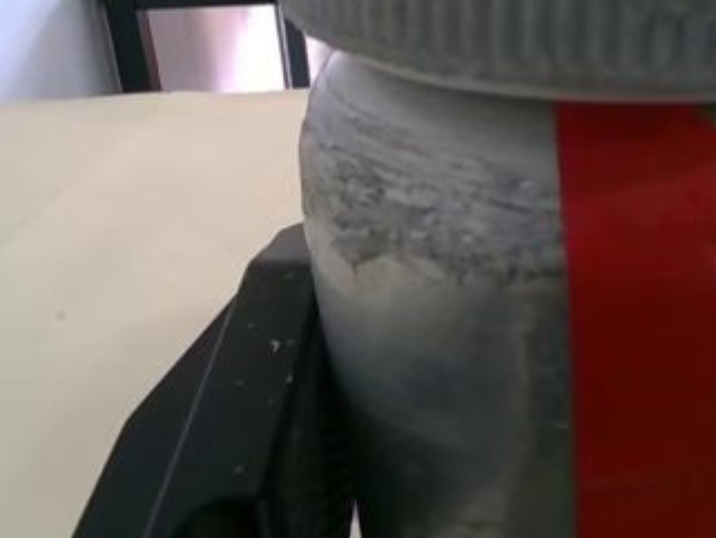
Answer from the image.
[INFO] viewer distance to pixel (708, 47) (cm): 5.0
[INFO] depth reading for pixel (418, 21) (cm): 5.4
[INFO] dist pixel (708, 47) to pixel (527, 452) (cm): 2.9
[INFO] range to pixel (378, 443) (cm): 6.9
[INFO] pixel (407, 382) z-depth (cm): 6.3
[INFO] pixel (438, 492) camera depth (cm): 6.6
